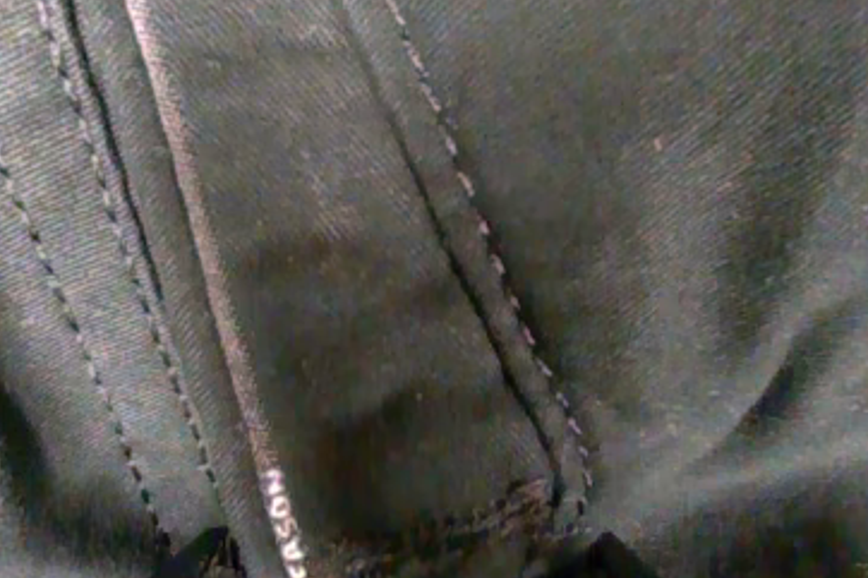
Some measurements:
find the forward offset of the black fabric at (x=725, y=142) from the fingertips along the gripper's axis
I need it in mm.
16
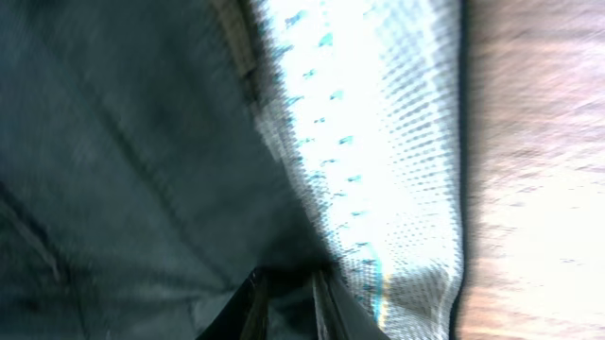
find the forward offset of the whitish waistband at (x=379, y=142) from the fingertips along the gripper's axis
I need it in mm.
8
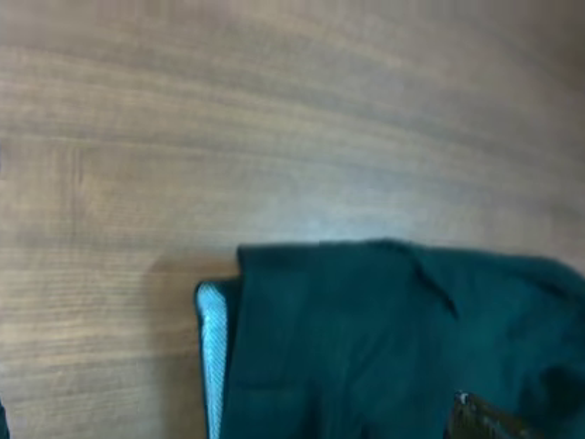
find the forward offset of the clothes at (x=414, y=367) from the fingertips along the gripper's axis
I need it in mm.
151
